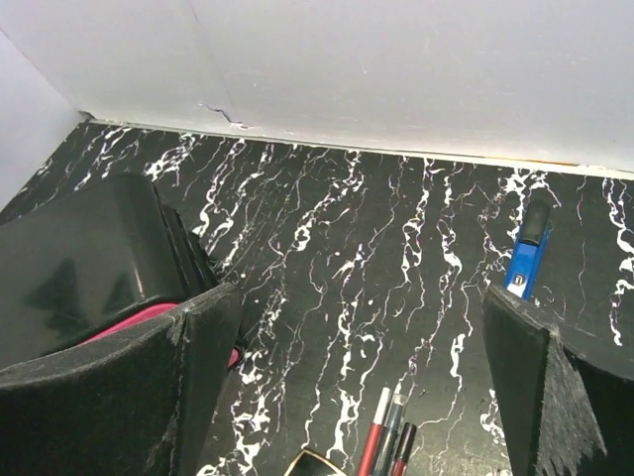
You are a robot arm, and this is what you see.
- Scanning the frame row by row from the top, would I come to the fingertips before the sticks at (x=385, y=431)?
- yes
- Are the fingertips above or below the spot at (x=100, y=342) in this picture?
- above
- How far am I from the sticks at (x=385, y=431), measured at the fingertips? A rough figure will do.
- 36 cm
